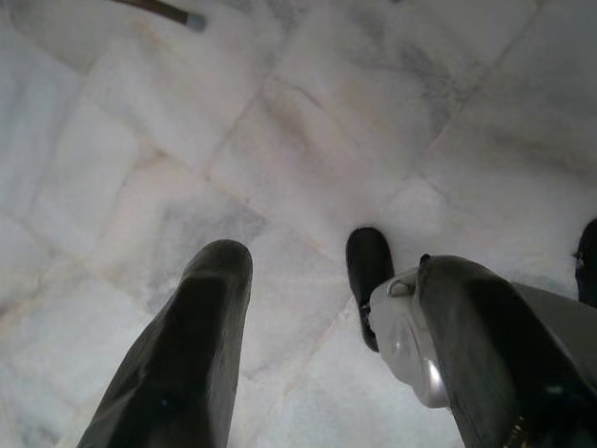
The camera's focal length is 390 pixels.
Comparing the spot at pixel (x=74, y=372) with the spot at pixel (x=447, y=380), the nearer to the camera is the spot at pixel (x=447, y=380).
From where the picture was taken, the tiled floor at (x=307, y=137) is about 63.8 centimetres away.
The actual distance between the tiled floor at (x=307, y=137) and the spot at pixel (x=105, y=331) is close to 50.0 centimetres.
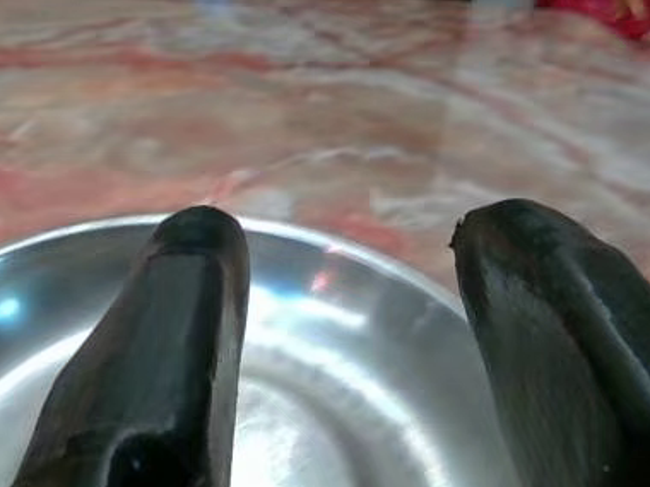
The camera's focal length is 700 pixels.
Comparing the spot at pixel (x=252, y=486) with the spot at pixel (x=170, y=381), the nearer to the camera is the spot at pixel (x=170, y=381).
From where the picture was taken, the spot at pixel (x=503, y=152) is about 44.5 centimetres away.
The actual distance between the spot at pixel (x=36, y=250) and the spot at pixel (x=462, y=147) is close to 29.2 centimetres.
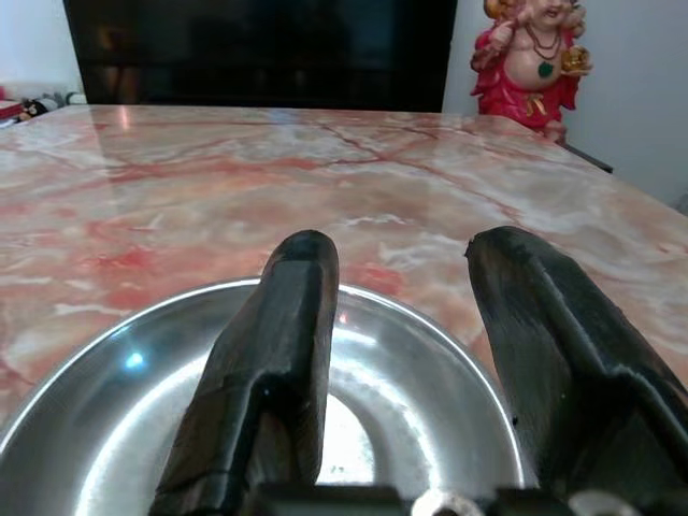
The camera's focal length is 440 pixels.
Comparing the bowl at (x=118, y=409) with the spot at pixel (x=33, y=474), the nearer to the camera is the spot at pixel (x=33, y=474).
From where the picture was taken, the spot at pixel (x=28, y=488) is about 15.6 centimetres away.
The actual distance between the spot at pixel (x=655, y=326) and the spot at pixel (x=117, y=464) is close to 32.4 centimetres.
